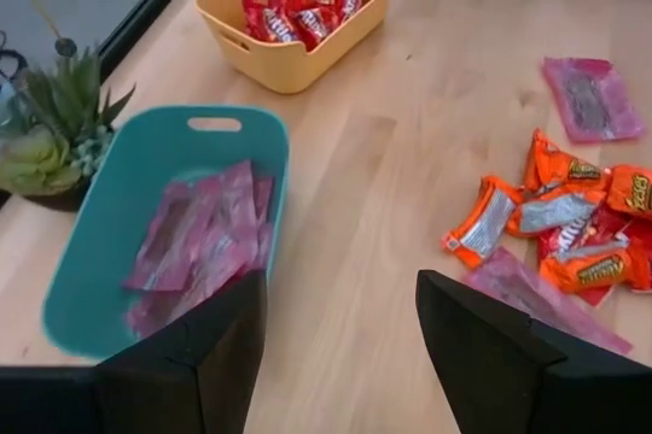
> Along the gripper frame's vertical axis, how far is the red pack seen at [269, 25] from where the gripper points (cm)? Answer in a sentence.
Relative to where the jaws point in the wrist view, the red pack seen at [269, 25] is 10.9 centimeters up.
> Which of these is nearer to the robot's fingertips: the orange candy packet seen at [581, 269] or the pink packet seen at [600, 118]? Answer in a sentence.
Between the pink packet seen at [600, 118] and the orange candy packet seen at [581, 269], the end-of-arm tool is nearest to the orange candy packet.
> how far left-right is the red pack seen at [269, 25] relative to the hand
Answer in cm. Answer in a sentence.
The left/right gap between the gripper fingers and the red pack seen at [269, 25] measures 5.7 centimeters left.
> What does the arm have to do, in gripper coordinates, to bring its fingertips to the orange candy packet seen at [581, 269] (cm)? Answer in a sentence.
The hand-frame displacement from the fingertips to the orange candy packet seen at [581, 269] is 19.1 centimeters right, 7.9 centimeters down and 16.6 centimeters forward.
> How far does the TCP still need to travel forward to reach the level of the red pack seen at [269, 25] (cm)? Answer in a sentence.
The red pack seen at [269, 25] lies ahead of the gripper tips, along the gripper axis, by 36.7 centimeters.
